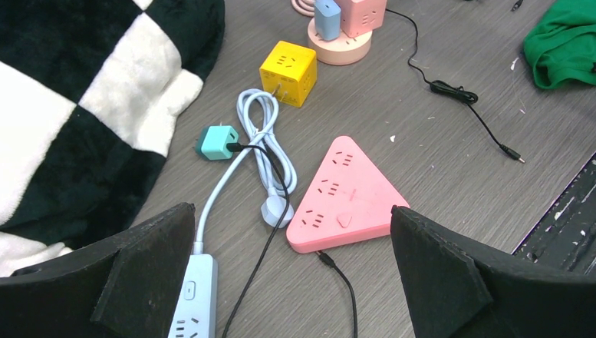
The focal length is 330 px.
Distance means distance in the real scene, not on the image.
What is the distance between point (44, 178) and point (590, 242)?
57.8 centimetres

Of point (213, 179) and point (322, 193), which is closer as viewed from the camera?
point (322, 193)

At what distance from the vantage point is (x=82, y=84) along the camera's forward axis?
34.8 cm

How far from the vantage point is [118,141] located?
0.402m

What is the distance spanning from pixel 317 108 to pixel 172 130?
20.9cm

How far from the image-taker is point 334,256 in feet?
1.229

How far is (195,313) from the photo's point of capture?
33.0cm

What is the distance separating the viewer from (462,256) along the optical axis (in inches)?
3.38

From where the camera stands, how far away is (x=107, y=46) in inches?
14.50

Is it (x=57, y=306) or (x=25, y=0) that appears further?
(x=25, y=0)

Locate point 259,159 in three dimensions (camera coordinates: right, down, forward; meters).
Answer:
(-0.049, -0.012, 0.421)

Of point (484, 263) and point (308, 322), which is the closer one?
point (484, 263)

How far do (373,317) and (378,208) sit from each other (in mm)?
113

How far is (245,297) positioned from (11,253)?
0.230m

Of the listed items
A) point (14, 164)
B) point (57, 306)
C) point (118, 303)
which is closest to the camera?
point (57, 306)

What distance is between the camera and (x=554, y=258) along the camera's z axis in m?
0.356

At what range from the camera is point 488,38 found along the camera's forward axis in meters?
0.521

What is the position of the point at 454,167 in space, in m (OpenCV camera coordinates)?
(0.198, -0.002, 0.418)

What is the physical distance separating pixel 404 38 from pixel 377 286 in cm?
39.0

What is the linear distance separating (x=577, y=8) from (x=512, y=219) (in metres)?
0.371

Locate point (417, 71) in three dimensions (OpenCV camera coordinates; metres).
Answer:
(0.180, -0.146, 0.497)

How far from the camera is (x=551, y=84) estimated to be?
44.2 centimetres

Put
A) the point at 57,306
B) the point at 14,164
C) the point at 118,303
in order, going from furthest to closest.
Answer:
the point at 14,164, the point at 118,303, the point at 57,306
